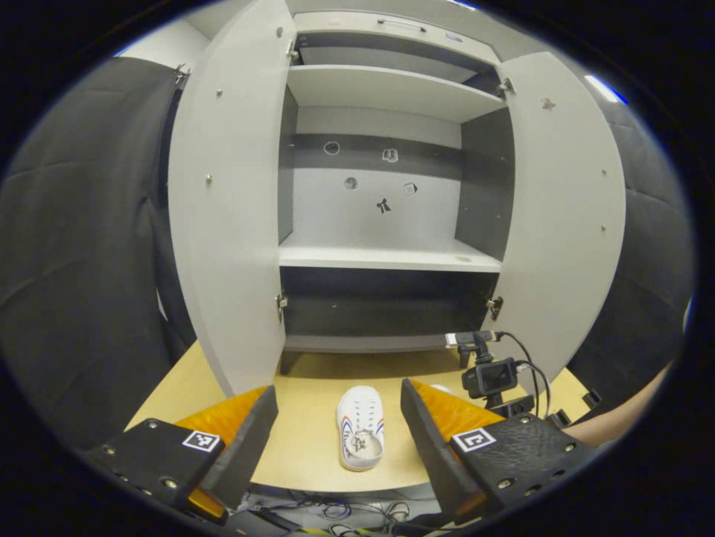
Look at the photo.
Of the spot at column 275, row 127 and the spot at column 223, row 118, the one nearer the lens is the spot at column 223, row 118.
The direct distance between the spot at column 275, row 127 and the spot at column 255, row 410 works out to 15.9 inches.
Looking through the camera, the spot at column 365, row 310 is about 25.0 inches away.
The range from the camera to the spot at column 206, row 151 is 5.5 inches.
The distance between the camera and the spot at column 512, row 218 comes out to 17.0 inches.
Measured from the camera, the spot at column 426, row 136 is 23.4 inches away.
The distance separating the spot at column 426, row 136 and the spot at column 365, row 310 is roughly 24.1 inches.
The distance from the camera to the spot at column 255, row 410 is 3.9 inches.
